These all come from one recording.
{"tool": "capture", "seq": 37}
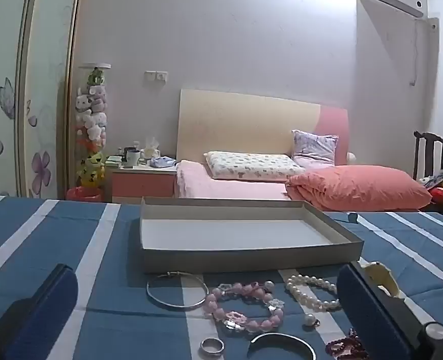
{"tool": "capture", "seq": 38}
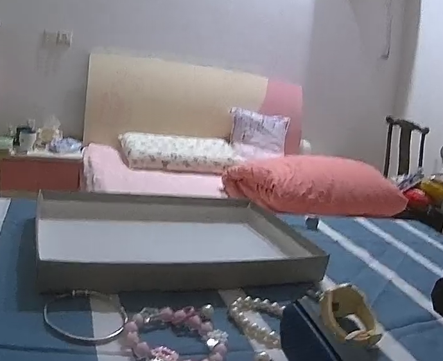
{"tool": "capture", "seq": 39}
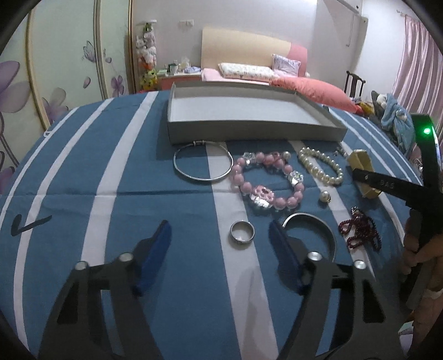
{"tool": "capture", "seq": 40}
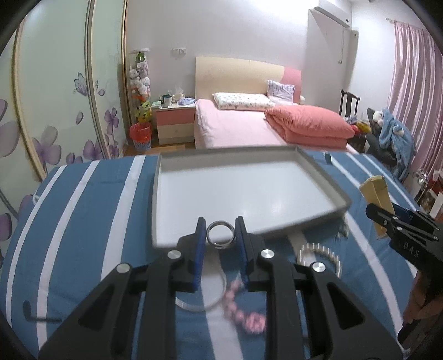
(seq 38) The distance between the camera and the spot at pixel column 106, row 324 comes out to 30 cm.
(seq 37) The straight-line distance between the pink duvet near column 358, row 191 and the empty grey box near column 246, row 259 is 118 cm.
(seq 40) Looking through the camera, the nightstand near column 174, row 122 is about 177 cm away.
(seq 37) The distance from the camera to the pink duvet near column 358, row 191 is 140 cm.
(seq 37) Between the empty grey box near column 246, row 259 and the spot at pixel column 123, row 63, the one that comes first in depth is the empty grey box near column 246, row 259.
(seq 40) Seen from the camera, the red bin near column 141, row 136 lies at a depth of 167 cm.
